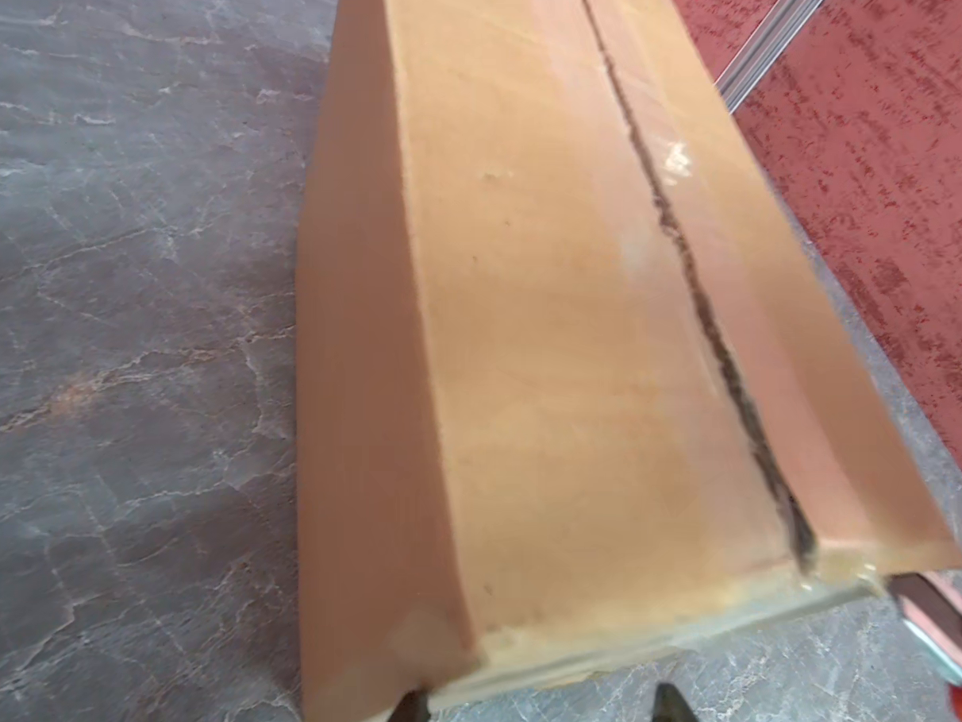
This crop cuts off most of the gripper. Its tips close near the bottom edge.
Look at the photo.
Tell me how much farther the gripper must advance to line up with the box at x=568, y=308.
43 millimeters
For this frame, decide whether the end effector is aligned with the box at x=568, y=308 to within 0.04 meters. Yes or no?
no
